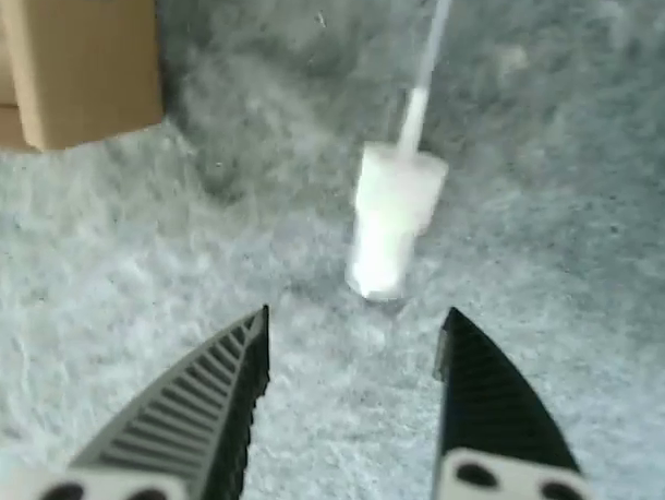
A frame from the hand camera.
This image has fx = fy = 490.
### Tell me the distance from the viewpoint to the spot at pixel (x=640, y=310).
The spot at pixel (x=640, y=310) appears at a camera distance of 15.0 centimetres.

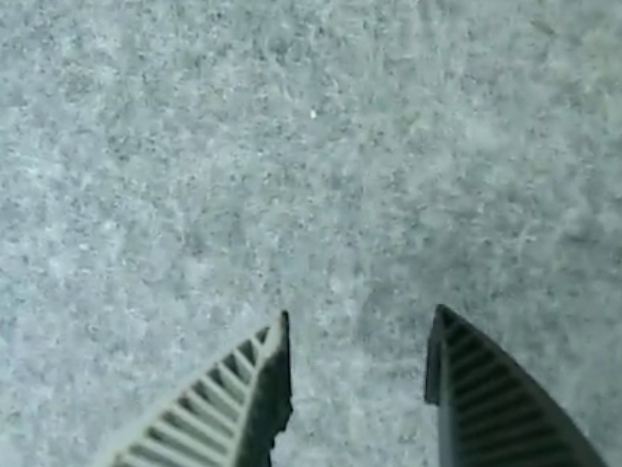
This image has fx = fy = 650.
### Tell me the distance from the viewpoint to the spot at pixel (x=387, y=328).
The spot at pixel (x=387, y=328) appears at a camera distance of 15.9 centimetres.

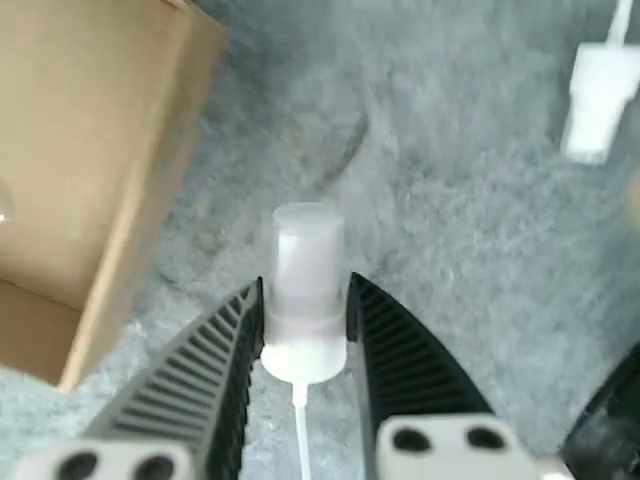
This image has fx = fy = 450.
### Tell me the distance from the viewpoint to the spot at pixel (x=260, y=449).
The spot at pixel (x=260, y=449) appears at a camera distance of 25.6 centimetres.

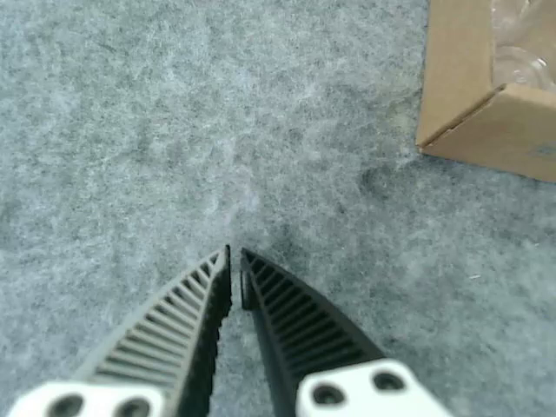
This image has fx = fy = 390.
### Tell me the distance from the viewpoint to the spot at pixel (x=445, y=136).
The spot at pixel (x=445, y=136) appears at a camera distance of 13.7 centimetres.

